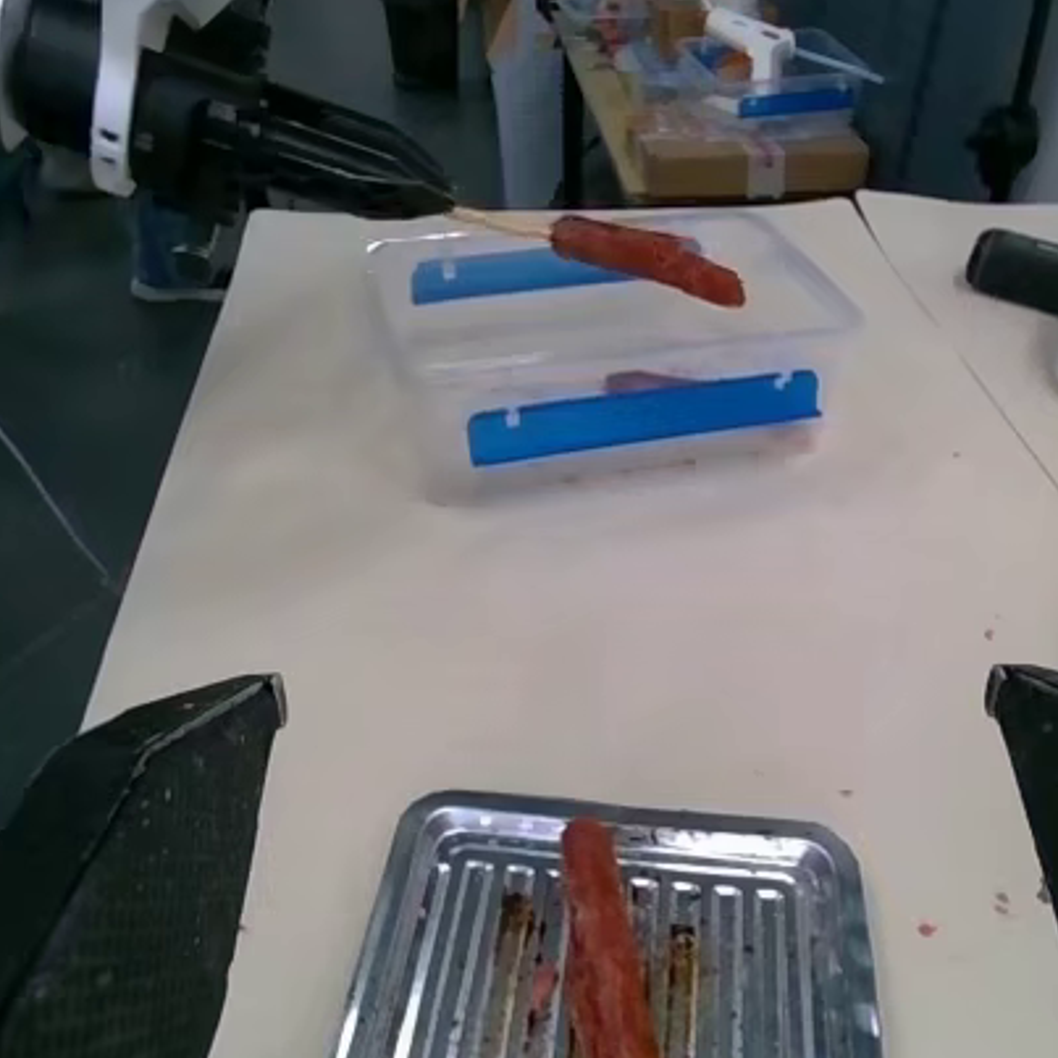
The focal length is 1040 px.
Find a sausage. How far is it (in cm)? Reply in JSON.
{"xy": [602, 972], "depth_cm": 27.0}
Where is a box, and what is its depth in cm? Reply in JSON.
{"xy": [550, 368], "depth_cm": 40.4}
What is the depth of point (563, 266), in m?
0.527
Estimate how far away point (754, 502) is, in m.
0.466
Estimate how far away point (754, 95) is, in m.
1.007
